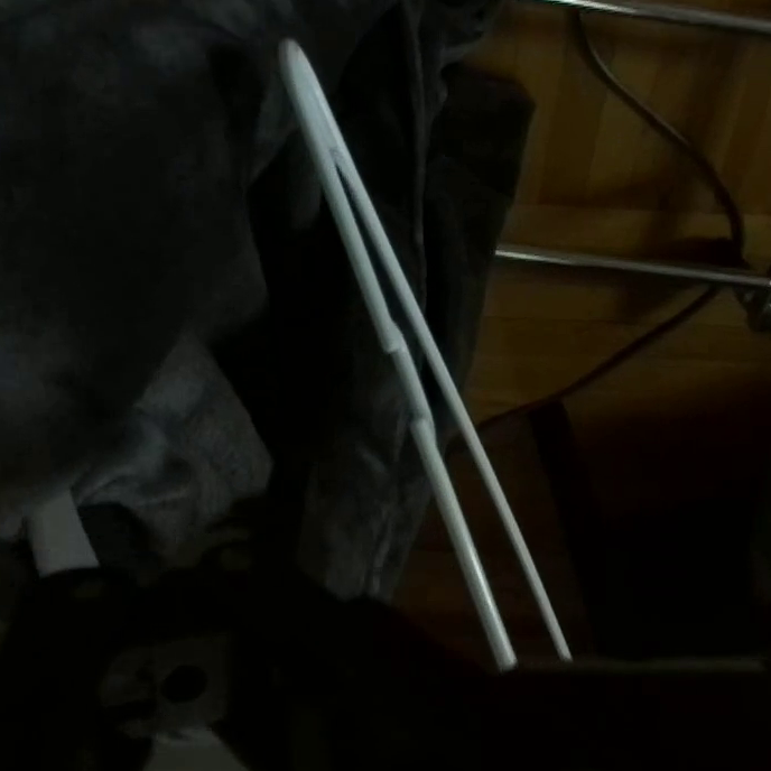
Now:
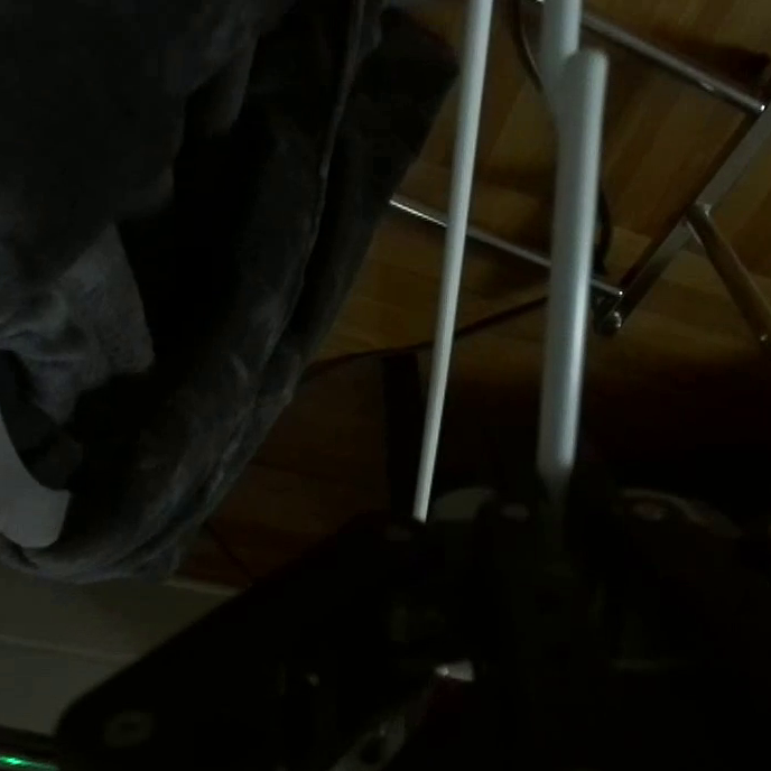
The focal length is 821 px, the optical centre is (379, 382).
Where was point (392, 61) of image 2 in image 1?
[463, 112]
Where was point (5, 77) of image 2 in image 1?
[20, 201]
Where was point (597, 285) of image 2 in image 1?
[742, 280]
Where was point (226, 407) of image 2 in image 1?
[365, 509]
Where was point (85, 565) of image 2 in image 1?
hidden
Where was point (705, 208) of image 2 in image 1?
out of view
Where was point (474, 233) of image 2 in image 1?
[593, 262]
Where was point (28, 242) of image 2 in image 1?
[87, 377]
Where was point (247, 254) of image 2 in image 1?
[354, 339]
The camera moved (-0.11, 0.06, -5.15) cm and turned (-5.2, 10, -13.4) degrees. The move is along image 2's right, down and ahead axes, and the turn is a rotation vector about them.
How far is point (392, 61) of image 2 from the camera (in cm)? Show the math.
Match in image 1: (463, 112)
Lens distortion: small
Without the rotation = (463, 112) rotated by (5.2, -10, 13.4) degrees = (392, 41)
Shift in y = 41 - 61 = -20 px
Pixels from centre = 41 - 382 = -341 px
Depth = (focal length * move down - pixels from centre * move ahead) / shift = (821 * 0.06 - (-341) * (-5.15)) / (-20) = (49.26 - 1756.15) / (-20) = -1706.89 / (-20) = 85.3 cm
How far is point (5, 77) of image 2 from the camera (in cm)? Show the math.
Match in image 1: (20, 201)
Lens distortion: small
Without the rotation = (20, 201) rotated by (5.2, -10, 13.4) degrees = (-110, -8)
Shift in x = -110 - 5 = -115 px
Pixels from centre = -110 - 379 = -489 px
Depth = (focal length * move right - pixels from centre * move ahead) / shift = (821 * (-0.11) - (-489) * (-5.15)) / (-115) = (-90.31 - 2518.35) / (-115) = -2608.66 / (-115) = 22.7 cm
